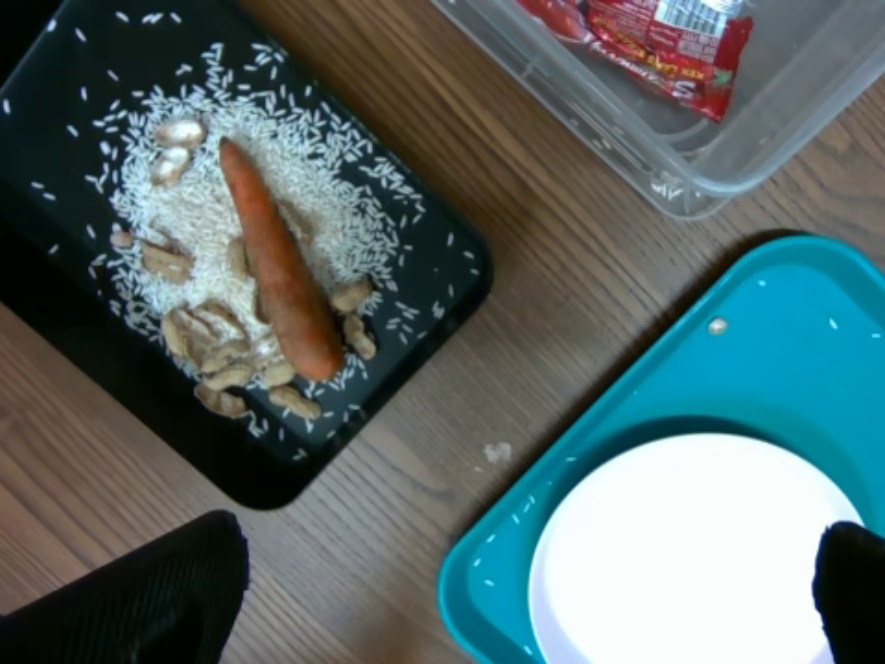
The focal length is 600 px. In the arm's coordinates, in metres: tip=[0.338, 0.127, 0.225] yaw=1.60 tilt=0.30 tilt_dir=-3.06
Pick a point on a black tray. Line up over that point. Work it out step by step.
Black tray: pixel (4, 222)
Going straight down, the gripper lands at: (538, 330)
Offset right in the image ≈ -0.287 m
Offset up in the image ≈ 0.055 m
Image right, in the arm's axes = (cos(yaw), sin(yaw)) = (cos(1.60), sin(1.60)) = (-0.029, 1.000)
Image up, in the arm's axes = (-sin(yaw), cos(yaw)) = (-1.000, -0.029)
Move = offset right × image right + offset up × image up = -0.287 × (-0.029, 1.000) + 0.055 × (-1.000, -0.029) = (-0.047, -0.289) m
New position = tip + move = (0.338, 0.127) + (-0.047, -0.289) = (0.291, -0.162) m
Length of the move = √((-0.047)² + (-0.289)²) = 0.293 m
Lined up already (within 0.02 m)? 0.293 ≥ 0.02, so no
